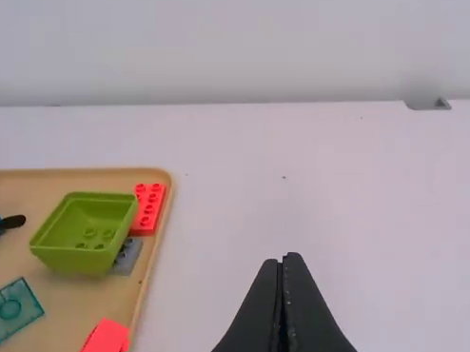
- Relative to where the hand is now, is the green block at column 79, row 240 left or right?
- left
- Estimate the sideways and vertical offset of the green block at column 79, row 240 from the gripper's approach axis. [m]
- 0.16 meters left, then 0.13 meters down
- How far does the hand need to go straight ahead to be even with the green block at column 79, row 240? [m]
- 0.16 meters
